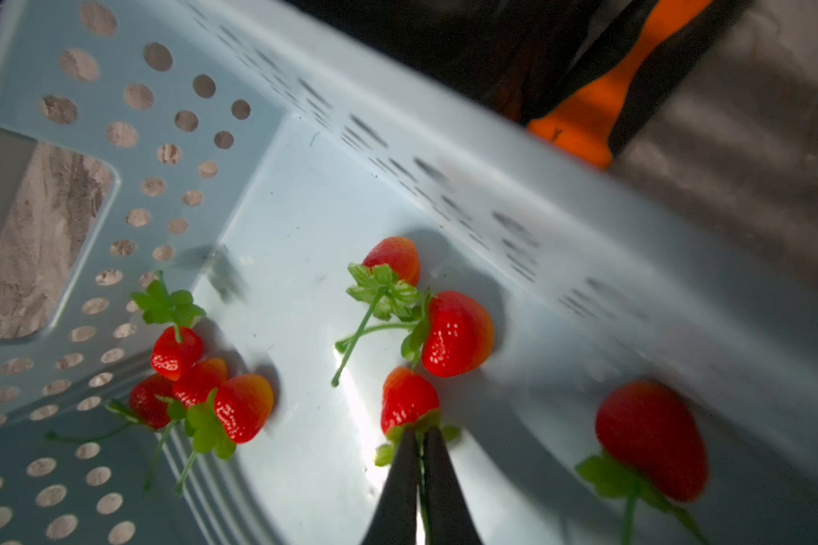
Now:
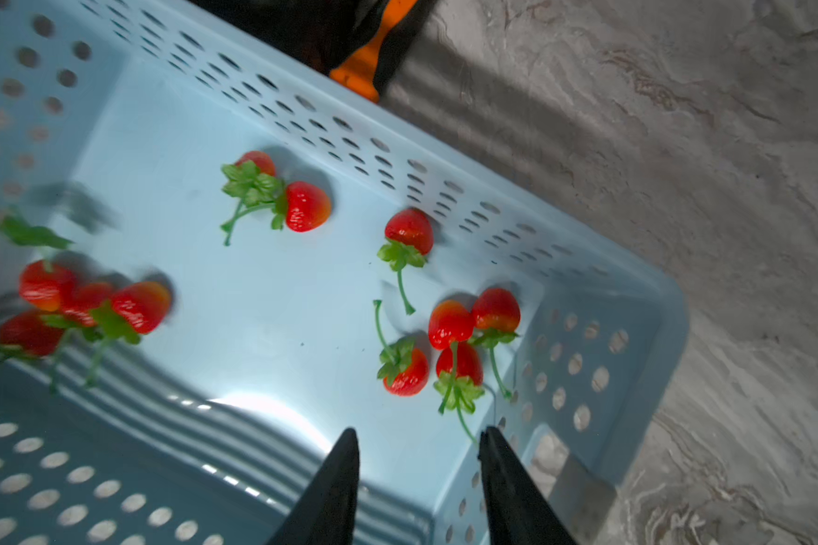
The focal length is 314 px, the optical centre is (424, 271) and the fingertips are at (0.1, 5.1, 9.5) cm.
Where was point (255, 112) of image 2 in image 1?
[408, 187]
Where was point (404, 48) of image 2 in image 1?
[678, 76]
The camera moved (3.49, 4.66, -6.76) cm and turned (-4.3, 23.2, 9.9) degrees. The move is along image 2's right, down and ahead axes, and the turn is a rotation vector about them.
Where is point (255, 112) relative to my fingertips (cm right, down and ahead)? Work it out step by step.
Match in image 1: (408, 187)
Lens distortion: small, but non-square pixels can throw off triangulation
Estimated depth ~ 15.9 cm
Right of the camera ~ -8.6 cm
Down from the camera ~ -7.5 cm
From the fingertips = (right, down, depth) - fingertips = (-8.6, -7.5, 15.9) - (0.1, 5.1, 9.5) = (-8.7, -12.6, 6.4) cm
Between the fingers? no
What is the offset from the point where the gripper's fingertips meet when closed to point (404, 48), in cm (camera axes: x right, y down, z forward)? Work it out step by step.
Match in image 1: (678, 76)
Lens distortion: small
Without the rotation = (678, 76) rotated by (4.3, -23.2, -9.9) degrees = (489, 56)
Disparity in x = 489 - 404 = 85 px
Pixels from centre = 489 - 424 = 65 px
Depth = (focal length * move right - pixels from centre * move ahead) / disparity = (314 * 3.49 - 65 * (-6.76)) / 85 = (1095.86 - (-439.4)) / 85 = 1535.26 / 85 = 18.1 cm
Right of the camera ~ -1.2 cm
Down from the camera ~ -12.1 cm
From the fingertips = (right, down, depth) - fingertips = (-1.2, -12.1, 18.1) - (0.1, 5.1, 9.5) = (-1.3, -17.2, 8.6) cm
Between the fingers? no
